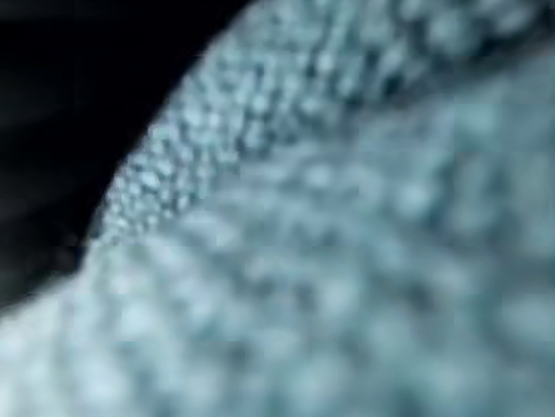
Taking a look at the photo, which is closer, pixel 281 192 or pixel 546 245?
pixel 546 245

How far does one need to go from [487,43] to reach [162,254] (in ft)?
0.23

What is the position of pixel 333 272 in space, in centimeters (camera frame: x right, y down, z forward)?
(0.9, 1.1, 7.6)

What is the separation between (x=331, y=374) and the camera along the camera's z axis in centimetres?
6.5

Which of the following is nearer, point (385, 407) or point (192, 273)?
point (385, 407)

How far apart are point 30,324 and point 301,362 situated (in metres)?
0.06

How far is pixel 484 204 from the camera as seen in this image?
73mm

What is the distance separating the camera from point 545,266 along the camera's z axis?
0.214 ft

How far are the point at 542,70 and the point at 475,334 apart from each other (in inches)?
1.80

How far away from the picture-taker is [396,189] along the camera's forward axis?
0.262 ft

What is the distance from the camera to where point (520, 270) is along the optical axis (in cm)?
6.6

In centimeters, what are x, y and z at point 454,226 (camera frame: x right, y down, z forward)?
(2.8, 0.3, 7.4)

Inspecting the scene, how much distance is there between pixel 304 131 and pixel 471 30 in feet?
0.11

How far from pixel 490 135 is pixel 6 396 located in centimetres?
9.4

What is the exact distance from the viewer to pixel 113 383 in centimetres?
7.0

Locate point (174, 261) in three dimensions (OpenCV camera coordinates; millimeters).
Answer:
(-20, 10, 86)

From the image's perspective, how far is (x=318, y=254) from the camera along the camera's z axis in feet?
0.26

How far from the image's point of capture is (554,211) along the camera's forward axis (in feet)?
0.22

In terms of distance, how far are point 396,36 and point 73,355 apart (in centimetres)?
8.4

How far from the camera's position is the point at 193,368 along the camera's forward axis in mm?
70

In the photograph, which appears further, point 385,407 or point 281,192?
point 281,192
